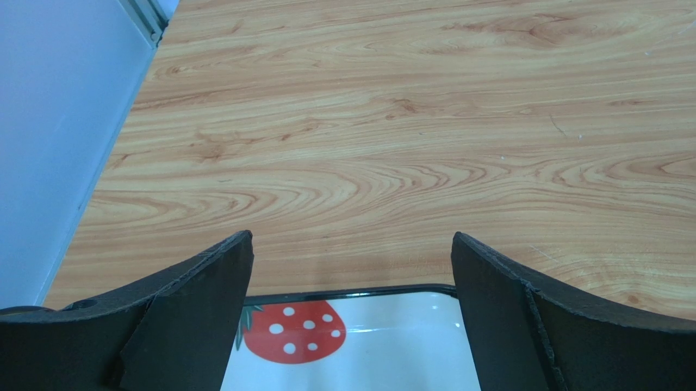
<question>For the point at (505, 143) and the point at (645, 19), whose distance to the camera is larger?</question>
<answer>The point at (645, 19).</answer>
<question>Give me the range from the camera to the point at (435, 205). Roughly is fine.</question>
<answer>Roughly 27 cm.</answer>
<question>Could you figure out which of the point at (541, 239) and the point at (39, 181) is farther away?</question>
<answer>The point at (39, 181) is the more distant one.</answer>
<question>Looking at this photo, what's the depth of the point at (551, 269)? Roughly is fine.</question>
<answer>23 cm, roughly.</answer>
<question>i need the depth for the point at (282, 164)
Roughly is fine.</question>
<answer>The point at (282, 164) sits about 31 cm away.</answer>
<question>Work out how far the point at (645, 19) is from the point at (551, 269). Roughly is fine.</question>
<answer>Best guess: 29 cm.</answer>
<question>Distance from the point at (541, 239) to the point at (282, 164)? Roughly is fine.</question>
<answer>I get 21 cm.</answer>
